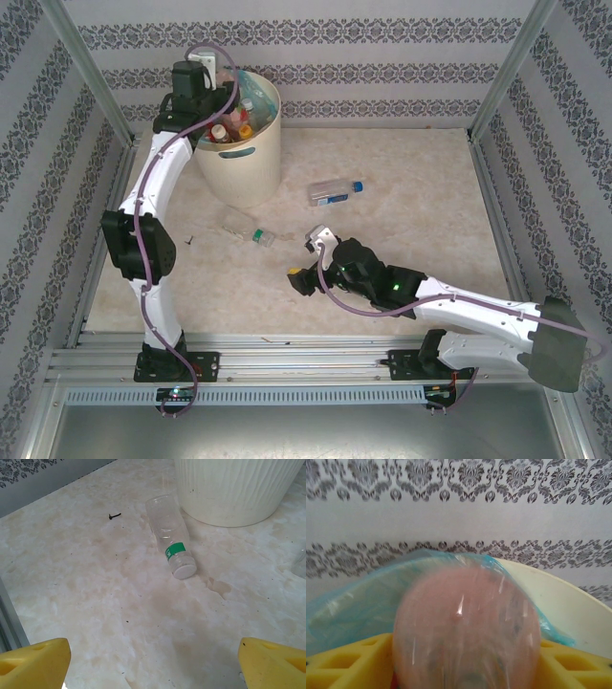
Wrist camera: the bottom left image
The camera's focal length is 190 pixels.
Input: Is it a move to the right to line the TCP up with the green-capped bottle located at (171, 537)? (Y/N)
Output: Y
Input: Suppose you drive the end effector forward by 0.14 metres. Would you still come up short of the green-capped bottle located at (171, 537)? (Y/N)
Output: Y
